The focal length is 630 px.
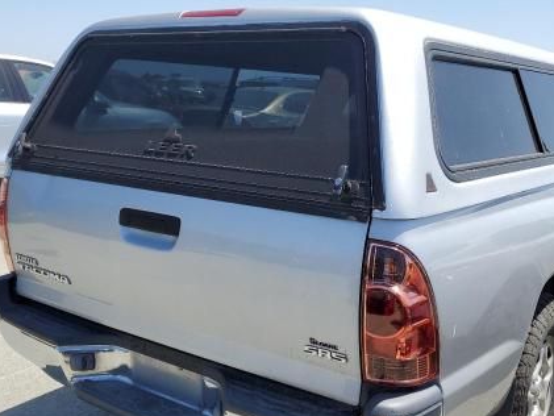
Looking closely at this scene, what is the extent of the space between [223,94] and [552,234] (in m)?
1.47

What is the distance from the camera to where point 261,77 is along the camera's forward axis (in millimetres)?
2381

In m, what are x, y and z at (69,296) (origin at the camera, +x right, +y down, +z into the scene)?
(-0.85, 0.37, 2.64)

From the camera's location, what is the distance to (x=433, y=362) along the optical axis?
1870mm

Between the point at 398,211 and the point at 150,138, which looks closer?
the point at 398,211

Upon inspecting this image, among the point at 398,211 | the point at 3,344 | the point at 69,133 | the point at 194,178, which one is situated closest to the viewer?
the point at 398,211

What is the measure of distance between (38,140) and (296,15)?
4.34 feet

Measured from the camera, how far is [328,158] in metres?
1.99

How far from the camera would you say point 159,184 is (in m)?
2.29

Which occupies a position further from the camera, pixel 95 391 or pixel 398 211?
pixel 95 391

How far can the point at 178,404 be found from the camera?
7.41 ft

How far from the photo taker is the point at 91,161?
257 centimetres

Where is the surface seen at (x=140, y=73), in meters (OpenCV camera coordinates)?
(-0.57, -0.57, 2.74)

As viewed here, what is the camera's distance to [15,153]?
2830 mm

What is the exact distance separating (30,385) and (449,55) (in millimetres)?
2976

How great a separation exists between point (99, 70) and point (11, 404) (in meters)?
1.92

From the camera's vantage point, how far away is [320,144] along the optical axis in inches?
80.0

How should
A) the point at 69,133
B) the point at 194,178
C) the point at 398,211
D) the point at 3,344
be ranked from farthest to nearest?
1. the point at 3,344
2. the point at 69,133
3. the point at 194,178
4. the point at 398,211

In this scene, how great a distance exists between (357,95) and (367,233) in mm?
458

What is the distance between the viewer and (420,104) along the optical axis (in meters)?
1.99

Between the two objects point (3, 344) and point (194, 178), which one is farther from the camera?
point (3, 344)

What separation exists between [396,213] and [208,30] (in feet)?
3.67

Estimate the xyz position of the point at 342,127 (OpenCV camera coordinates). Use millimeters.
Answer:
(211, -257, 2001)
